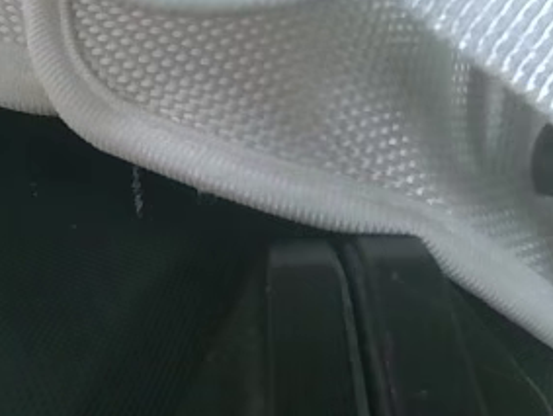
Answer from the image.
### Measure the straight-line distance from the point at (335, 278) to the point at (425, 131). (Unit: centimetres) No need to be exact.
3

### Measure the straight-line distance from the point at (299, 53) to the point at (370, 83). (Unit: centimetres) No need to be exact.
1

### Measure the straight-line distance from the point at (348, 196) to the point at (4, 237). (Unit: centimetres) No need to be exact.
5

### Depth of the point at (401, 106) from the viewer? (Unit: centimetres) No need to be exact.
10

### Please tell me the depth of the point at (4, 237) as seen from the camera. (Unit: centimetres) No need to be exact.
10

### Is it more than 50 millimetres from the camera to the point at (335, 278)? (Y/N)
Y

